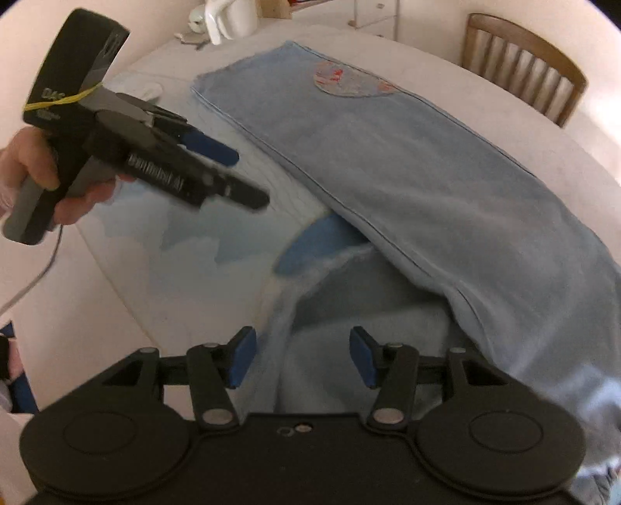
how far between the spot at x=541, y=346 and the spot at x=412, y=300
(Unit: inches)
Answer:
About 4.1 inches.
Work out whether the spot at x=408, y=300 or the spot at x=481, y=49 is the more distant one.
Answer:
The spot at x=481, y=49.
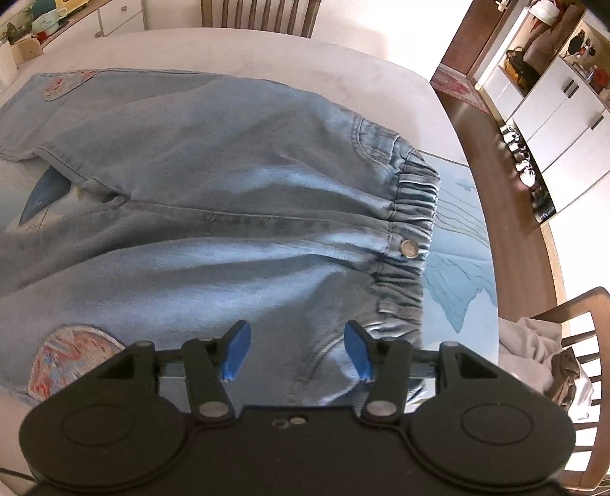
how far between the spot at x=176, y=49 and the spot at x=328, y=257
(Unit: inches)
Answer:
About 15.2 inches.
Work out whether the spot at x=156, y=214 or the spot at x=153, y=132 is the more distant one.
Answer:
The spot at x=153, y=132.
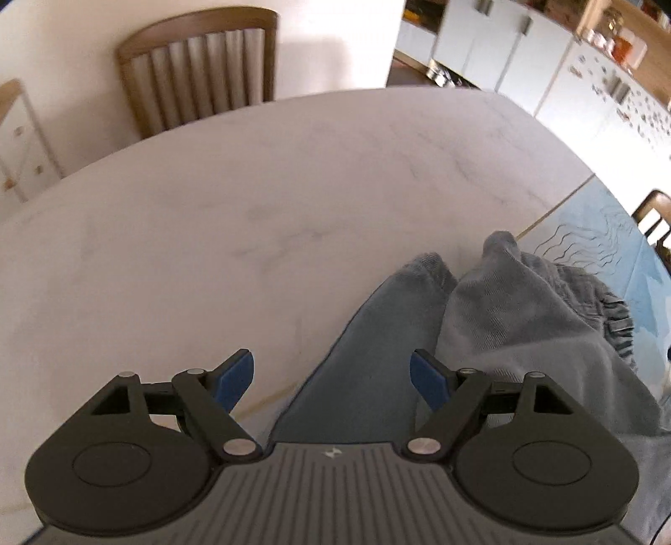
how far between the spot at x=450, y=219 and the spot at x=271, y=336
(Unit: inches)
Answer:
About 7.4 inches.
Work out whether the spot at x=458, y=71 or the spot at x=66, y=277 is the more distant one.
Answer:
The spot at x=458, y=71.
